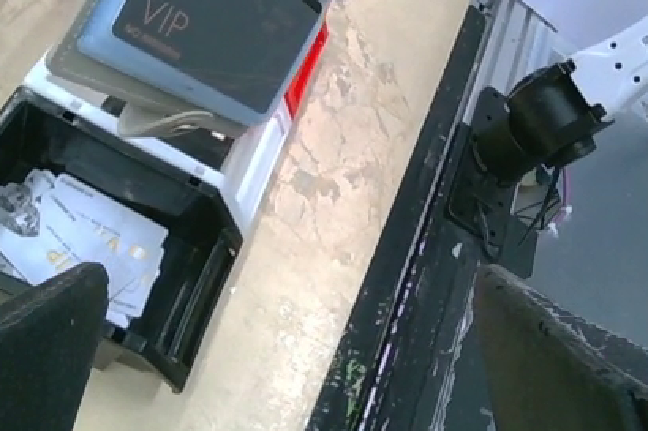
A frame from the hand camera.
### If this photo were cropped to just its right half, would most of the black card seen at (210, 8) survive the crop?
No.

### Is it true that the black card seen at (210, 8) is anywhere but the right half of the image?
Yes.

